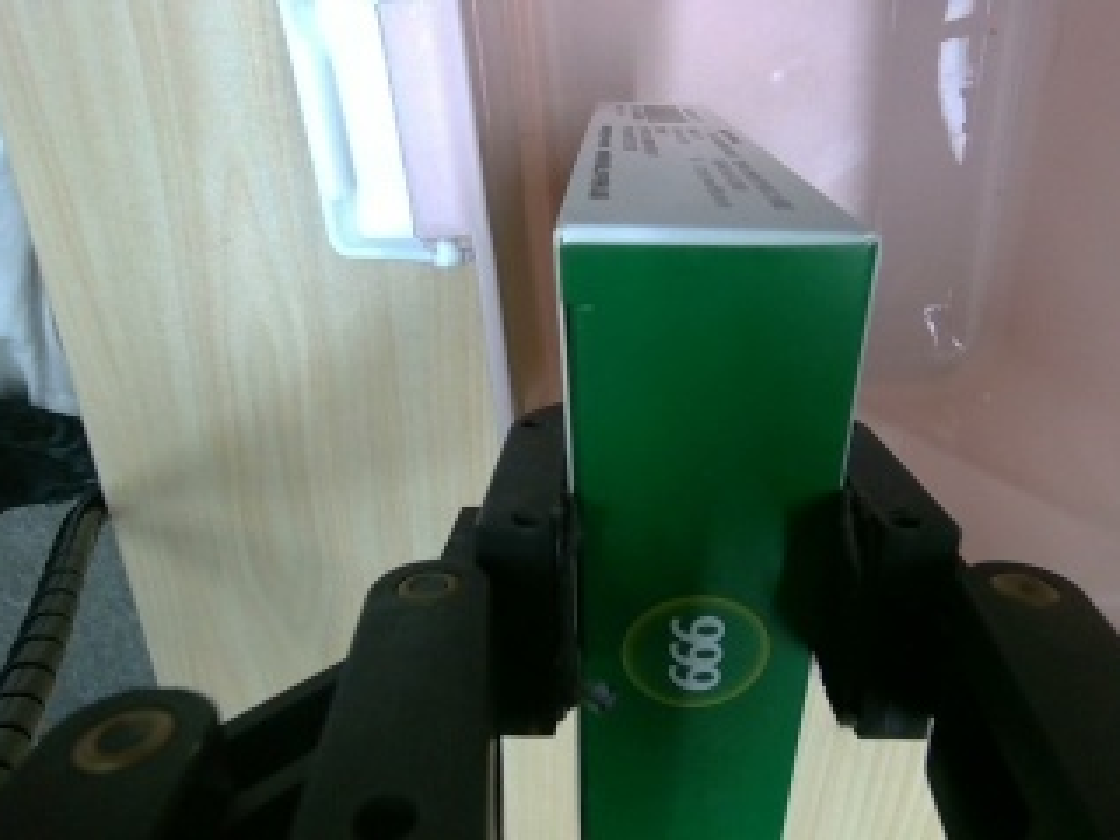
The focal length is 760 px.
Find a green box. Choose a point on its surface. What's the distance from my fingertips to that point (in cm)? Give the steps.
Where the fingertips would meet: at (677, 477), depth ~ 11.2 cm
Green box: at (715, 257), depth ~ 7.1 cm
Forward = object depth - fingertip depth = 7.1 - 11.2 = -4.1 cm
Right of the fingertips ~ 0.0 cm
Down from the fingertips ~ -2.4 cm
Total distance = sqrt(forward**2 + right**2 + down**2) = sqrt((-4.1)**2 + 0.0**2 + (-2.4)**2) = 4.8 cm
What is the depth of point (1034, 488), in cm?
20.5
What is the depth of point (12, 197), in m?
0.251
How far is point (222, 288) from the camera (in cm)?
23.9
